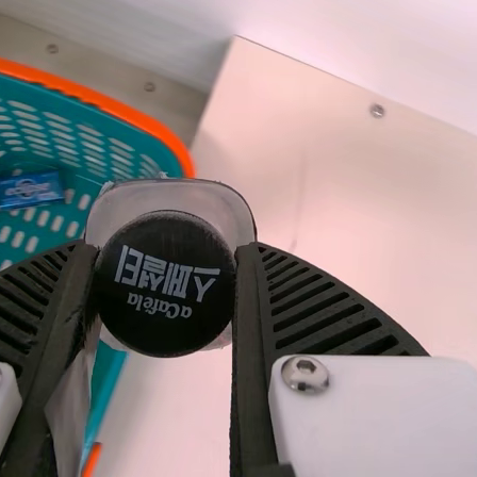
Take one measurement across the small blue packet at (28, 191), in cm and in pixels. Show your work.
True span ≈ 4.0 cm
Edge pixels: (25, 173), (31, 206)
Span in pixels = √((31 − 25)² + (206 − 173)²) = 34 px
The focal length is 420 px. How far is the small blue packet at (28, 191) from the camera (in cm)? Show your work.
Distance from the camera = focal length × true span / span in pixels = 420 × 4.0 / 34 = 49.4 cm
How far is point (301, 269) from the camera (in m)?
0.108
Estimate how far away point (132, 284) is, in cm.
11.1
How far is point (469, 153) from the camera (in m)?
0.447
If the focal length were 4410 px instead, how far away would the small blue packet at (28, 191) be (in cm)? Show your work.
Distance from the camera = focal length × true span / span in pixels = 4410 × 4.0 / 34 = 518.8 cm
